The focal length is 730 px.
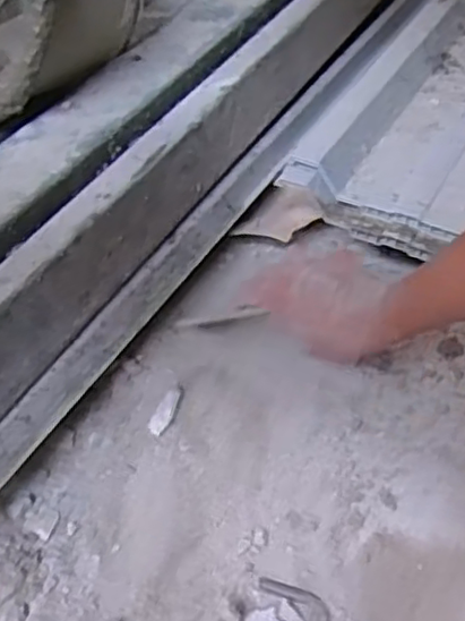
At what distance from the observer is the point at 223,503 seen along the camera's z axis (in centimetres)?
56.5

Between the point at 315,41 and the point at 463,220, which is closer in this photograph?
the point at 463,220

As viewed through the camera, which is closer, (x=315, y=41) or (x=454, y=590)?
(x=454, y=590)

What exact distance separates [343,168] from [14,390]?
0.383 meters

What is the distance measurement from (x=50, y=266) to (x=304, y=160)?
0.972 feet

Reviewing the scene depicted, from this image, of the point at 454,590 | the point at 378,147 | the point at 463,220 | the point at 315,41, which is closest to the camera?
the point at 454,590

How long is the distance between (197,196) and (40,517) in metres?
0.322

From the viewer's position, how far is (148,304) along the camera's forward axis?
0.653 m

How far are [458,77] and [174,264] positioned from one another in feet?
1.425

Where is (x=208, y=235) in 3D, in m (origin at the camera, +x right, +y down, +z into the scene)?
(-0.024, -0.074, 0.717)

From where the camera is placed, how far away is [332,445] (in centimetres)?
59.9

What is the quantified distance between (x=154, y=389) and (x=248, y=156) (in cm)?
27.7

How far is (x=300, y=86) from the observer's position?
2.760 ft

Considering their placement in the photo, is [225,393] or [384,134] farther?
[384,134]

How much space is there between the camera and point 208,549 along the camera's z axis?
0.540 metres

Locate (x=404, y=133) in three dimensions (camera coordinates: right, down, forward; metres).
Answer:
(0.182, -0.188, 0.785)

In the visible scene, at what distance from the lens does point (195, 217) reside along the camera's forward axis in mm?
698

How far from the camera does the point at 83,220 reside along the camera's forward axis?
22.44 inches

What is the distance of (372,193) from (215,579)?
1.260 feet

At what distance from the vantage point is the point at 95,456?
1.955ft

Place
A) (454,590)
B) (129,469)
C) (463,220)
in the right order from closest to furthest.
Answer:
(454,590) < (129,469) < (463,220)

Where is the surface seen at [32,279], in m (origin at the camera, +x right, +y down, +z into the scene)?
(-0.146, -0.023, 0.525)

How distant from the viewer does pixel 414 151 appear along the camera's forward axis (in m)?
0.765
